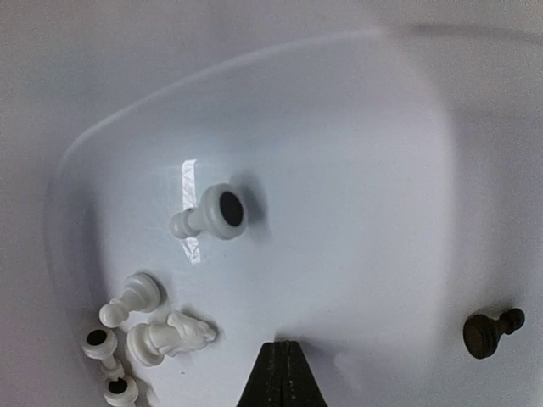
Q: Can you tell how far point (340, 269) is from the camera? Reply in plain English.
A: The distance between the lens and point (340, 269) is 8.4 cm.
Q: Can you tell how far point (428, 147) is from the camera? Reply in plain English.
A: The distance between the lens and point (428, 147) is 7.2 cm.
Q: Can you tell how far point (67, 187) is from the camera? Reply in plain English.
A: The distance between the lens and point (67, 187) is 8.5 cm.
